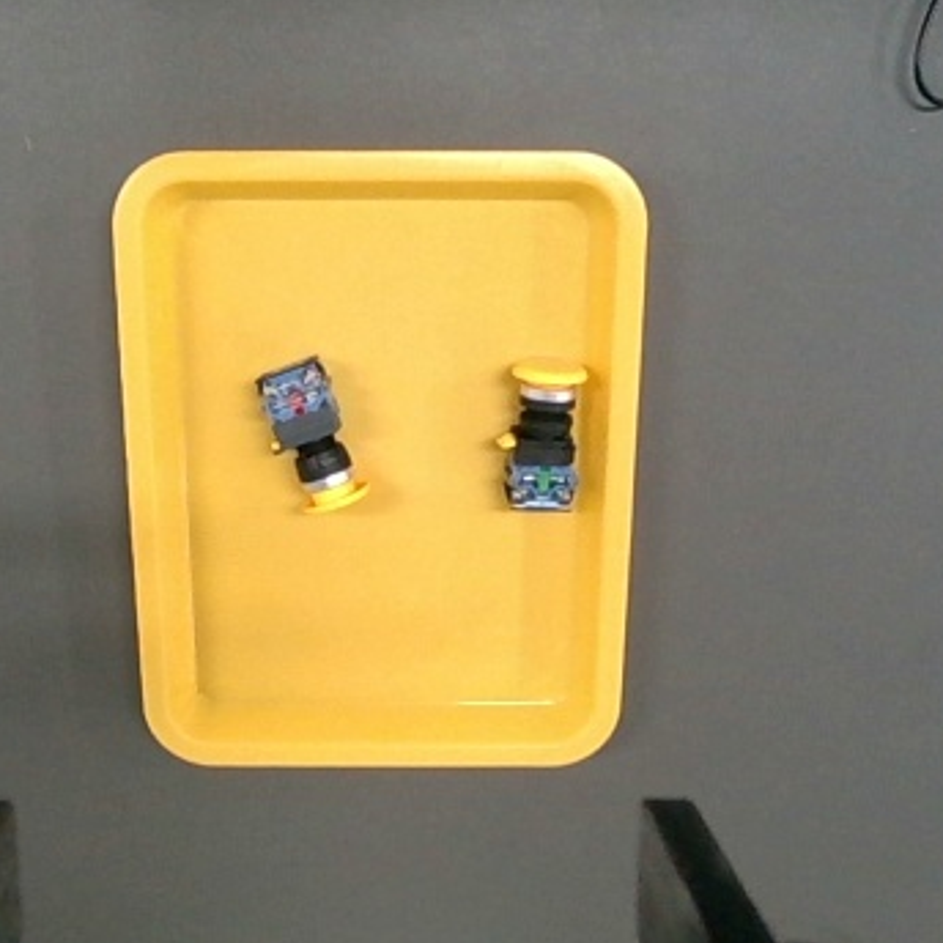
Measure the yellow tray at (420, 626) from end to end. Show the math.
Actual size ~ 33.2 cm
Opposite edges: (381, 154), (381, 763)
Size in pixels = 763 - 154 = 609 px
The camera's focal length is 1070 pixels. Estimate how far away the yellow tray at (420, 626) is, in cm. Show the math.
Depth = focal length * actual size / size in pixels = 1070 * 33.2 / 609 = 58.3 cm
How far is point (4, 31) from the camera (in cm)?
53.3
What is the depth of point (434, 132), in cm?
54.2
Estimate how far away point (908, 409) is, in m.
0.57
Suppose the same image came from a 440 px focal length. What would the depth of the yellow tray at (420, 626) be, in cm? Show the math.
Depth = focal length * actual size / size in pixels = 440 * 33.2 / 609 = 24.0 cm
